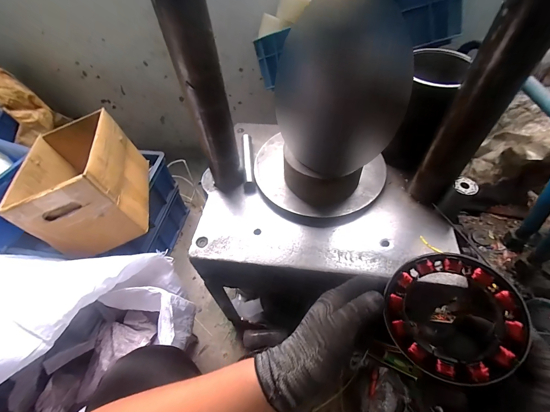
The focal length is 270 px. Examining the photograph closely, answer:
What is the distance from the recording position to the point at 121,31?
36.70 inches

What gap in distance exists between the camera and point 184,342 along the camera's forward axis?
567mm

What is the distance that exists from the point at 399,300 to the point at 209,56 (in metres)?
0.381

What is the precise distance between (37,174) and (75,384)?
1.522 ft

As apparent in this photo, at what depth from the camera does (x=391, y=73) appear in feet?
1.225

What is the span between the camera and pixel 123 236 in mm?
660

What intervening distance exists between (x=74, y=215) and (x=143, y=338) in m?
0.298

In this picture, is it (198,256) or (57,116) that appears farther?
(57,116)

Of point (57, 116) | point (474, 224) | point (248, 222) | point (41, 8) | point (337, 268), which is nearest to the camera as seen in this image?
point (337, 268)

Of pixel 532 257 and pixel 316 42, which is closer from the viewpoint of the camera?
pixel 316 42

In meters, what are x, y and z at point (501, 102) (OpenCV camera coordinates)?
(0.293, -0.135, 0.352)

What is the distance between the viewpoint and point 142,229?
0.666m

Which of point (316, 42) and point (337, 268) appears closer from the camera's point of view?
point (316, 42)

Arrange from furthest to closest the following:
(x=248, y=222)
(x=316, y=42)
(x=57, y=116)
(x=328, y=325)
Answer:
(x=57, y=116), (x=248, y=222), (x=316, y=42), (x=328, y=325)

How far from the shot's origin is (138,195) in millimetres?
694

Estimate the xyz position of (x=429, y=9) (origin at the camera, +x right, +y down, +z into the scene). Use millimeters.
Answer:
(301, -383, 529)

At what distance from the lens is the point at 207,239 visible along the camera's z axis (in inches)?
19.51

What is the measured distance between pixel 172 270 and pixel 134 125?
0.899 meters

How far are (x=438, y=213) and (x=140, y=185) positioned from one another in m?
0.698

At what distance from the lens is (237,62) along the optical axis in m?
0.964

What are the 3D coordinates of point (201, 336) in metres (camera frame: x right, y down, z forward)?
(-0.223, 0.396, 0.823)

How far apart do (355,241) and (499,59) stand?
1.011 ft

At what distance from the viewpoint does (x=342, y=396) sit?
0.694 m
